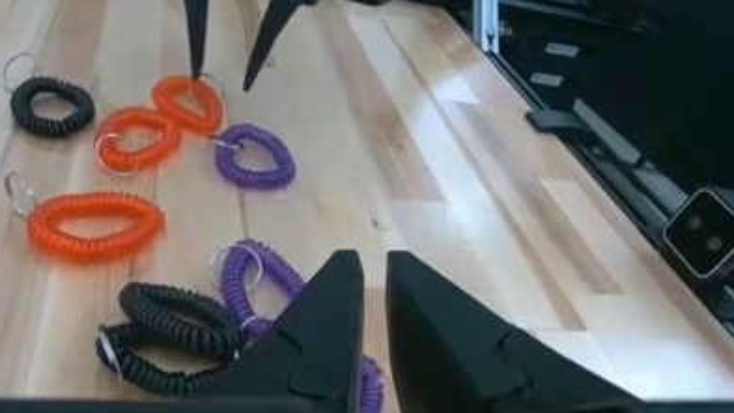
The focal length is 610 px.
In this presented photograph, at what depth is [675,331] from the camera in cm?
35.1

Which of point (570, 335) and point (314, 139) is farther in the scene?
point (314, 139)

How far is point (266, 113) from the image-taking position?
0.405 meters

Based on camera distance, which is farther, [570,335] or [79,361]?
[570,335]

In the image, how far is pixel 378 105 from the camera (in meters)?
0.462

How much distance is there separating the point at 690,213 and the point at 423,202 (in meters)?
0.166

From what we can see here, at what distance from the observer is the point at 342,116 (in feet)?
1.421

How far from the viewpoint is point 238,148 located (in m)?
0.355

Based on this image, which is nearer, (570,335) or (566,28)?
(570,335)

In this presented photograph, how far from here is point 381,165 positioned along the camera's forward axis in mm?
396

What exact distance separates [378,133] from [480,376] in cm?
36.9

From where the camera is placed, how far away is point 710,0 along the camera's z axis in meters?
2.211

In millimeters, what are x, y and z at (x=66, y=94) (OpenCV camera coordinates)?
(-179, -67, 344)

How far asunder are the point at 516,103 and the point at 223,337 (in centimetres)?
38.5

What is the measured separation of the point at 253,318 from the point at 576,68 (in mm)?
655

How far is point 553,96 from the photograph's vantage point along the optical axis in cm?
80.7

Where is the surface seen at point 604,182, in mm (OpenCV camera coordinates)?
(177, -19, 469)

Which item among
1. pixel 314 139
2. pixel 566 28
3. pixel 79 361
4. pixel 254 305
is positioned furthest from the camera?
pixel 566 28

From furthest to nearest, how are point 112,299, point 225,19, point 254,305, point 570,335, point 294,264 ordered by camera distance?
point 225,19
point 570,335
point 294,264
point 254,305
point 112,299

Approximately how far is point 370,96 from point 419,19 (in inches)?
8.64

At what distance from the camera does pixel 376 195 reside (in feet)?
1.213

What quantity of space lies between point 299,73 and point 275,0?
4.62 inches

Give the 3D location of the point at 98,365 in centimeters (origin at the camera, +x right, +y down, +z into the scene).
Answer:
(-10.3, 6.1, 22.6)
